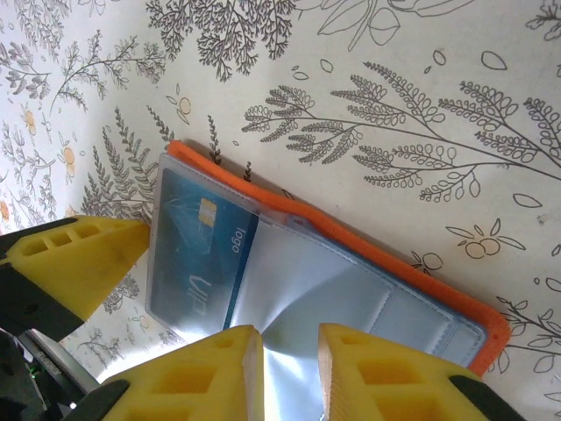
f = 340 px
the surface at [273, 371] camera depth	14.4 centimetres.
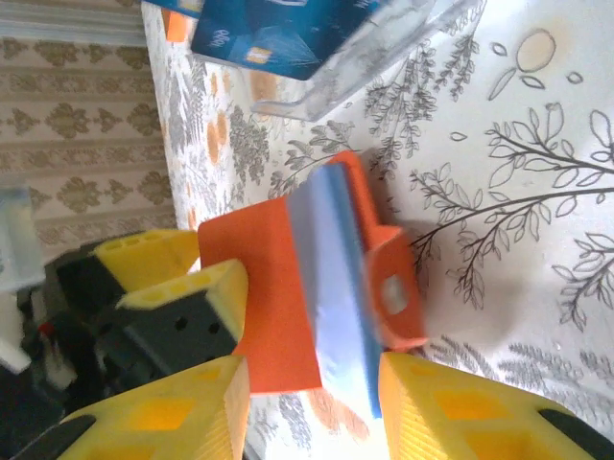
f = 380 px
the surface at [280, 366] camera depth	19.0 centimetres.
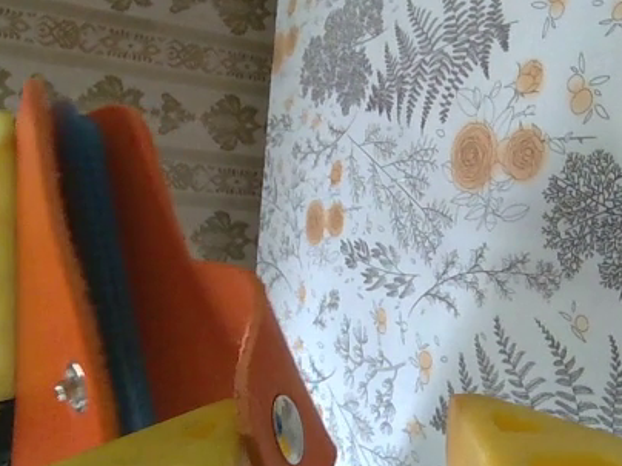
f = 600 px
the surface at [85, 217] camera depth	10.2 centimetres.
